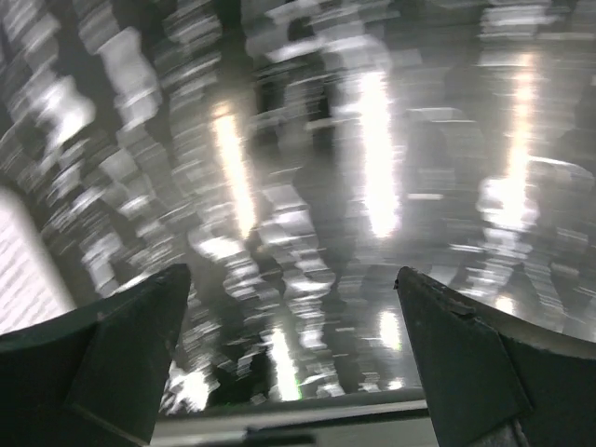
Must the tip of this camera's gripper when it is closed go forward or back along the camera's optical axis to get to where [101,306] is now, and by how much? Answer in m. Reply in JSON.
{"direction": "back", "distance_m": 0.053}

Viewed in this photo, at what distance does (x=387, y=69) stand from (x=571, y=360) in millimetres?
203

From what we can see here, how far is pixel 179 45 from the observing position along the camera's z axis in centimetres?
22.0

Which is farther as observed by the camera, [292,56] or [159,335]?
[292,56]

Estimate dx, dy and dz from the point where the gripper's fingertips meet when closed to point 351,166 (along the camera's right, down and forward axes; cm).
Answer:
(3.8, -6.1, 10.2)

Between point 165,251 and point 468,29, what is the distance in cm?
25.6

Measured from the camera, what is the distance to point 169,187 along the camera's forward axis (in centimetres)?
25.9

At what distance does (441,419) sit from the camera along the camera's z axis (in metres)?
0.11

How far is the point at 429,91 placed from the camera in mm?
230

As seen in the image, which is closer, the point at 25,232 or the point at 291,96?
the point at 291,96

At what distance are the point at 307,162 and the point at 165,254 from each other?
0.435 ft

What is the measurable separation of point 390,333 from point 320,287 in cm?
7.9

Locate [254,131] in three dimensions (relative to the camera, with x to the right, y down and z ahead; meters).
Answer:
(-0.030, -0.063, 0.242)

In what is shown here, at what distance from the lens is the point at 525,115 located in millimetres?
236

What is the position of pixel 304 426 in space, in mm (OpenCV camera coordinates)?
(5, 206, 372)

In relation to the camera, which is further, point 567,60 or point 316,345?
point 316,345

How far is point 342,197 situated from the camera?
0.858 feet

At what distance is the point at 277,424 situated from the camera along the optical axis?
370 mm

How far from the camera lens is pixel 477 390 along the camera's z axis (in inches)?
3.50

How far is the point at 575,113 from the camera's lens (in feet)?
0.77

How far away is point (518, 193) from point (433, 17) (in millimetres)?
135

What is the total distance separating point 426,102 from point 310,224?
0.11 meters

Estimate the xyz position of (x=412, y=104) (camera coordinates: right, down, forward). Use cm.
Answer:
(7.3, -7.9, 23.3)

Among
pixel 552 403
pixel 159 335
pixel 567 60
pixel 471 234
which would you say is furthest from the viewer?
pixel 471 234

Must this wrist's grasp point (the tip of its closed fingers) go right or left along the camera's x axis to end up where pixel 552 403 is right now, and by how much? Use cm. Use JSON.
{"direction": "right", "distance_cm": 4.7}

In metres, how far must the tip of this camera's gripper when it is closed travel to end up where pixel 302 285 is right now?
0.15

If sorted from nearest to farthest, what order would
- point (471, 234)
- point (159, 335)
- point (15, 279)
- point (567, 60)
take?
point (159, 335) → point (567, 60) → point (471, 234) → point (15, 279)
